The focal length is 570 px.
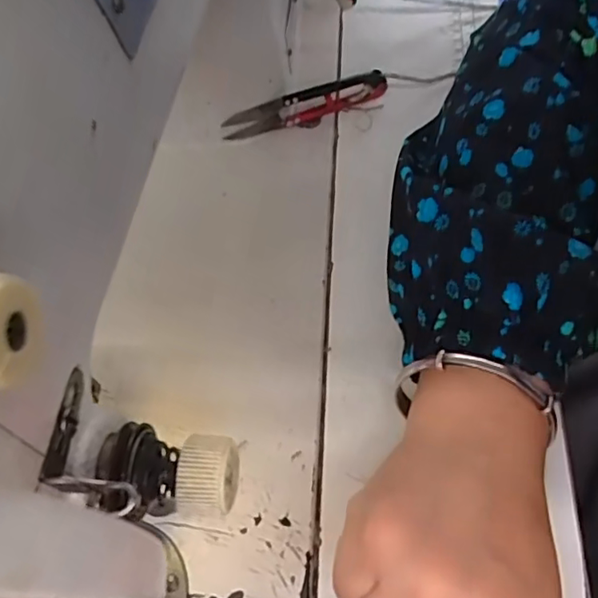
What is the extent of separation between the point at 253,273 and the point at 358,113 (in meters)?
0.126

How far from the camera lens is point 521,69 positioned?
254 mm

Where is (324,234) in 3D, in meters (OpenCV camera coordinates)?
(0.015, -0.037, 0.325)

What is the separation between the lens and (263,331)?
0.307 m

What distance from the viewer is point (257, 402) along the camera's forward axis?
11.16 inches

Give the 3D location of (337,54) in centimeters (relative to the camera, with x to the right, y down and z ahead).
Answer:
(2.7, -16.9, 39.3)

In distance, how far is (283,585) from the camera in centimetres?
24.4

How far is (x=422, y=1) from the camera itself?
37.8 cm

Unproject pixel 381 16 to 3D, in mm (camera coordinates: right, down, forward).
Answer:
(57, -196, 393)

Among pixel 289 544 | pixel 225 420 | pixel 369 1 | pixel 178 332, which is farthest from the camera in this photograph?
pixel 369 1

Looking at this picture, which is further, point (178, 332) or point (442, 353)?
point (178, 332)

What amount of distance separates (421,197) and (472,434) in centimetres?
10.0

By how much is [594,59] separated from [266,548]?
25.8 cm

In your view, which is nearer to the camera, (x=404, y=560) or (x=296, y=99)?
(x=404, y=560)

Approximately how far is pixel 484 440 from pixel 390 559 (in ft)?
0.202

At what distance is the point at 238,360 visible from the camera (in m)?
0.300

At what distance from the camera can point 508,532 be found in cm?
18.7

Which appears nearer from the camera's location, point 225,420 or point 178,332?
point 225,420

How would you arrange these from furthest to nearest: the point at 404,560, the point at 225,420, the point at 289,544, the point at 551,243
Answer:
the point at 225,420, the point at 289,544, the point at 551,243, the point at 404,560

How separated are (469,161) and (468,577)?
17.2 centimetres

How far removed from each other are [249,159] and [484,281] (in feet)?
0.582

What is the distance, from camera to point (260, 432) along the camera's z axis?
27.4cm

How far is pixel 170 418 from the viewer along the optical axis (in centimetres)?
27.8
